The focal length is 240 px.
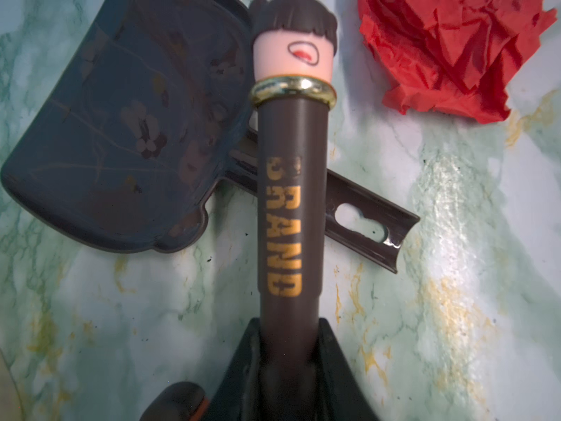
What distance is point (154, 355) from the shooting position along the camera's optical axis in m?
0.14

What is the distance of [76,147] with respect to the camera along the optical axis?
0.15m

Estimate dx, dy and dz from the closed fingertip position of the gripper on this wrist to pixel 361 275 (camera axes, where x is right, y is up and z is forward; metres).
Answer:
(0.043, 0.012, 0.034)

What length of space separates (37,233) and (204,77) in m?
0.14

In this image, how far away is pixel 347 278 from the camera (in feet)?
0.43

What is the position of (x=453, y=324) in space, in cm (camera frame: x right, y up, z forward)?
(9.0, -5.5, 12.4)

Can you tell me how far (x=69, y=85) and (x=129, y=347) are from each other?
0.541ft

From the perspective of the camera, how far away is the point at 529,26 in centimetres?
11.0

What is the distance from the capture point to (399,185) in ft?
0.43

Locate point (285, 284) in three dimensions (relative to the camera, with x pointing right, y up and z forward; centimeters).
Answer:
(0.2, -2.1, 7.4)

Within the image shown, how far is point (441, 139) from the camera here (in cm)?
13.0

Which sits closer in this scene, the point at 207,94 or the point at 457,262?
the point at 457,262

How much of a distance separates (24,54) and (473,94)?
30.2cm

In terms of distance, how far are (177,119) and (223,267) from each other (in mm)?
90

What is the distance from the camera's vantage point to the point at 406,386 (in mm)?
125

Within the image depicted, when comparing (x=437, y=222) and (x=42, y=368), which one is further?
(x=42, y=368)

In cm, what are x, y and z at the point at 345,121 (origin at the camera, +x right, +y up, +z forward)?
(4.0, 5.0, 13.8)

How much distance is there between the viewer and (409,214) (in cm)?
11.8

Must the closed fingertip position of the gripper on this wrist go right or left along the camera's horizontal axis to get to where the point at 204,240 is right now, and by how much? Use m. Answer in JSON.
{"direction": "left", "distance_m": 0.047}

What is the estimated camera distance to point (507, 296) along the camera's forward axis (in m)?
0.12

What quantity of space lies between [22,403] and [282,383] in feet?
0.57

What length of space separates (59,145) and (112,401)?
0.491 feet

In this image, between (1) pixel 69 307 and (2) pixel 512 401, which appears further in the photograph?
(1) pixel 69 307

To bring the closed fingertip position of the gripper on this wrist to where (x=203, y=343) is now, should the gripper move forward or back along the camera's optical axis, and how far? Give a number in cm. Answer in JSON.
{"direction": "forward", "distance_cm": 4.2}

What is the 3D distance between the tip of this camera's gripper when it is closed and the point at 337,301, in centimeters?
4.5
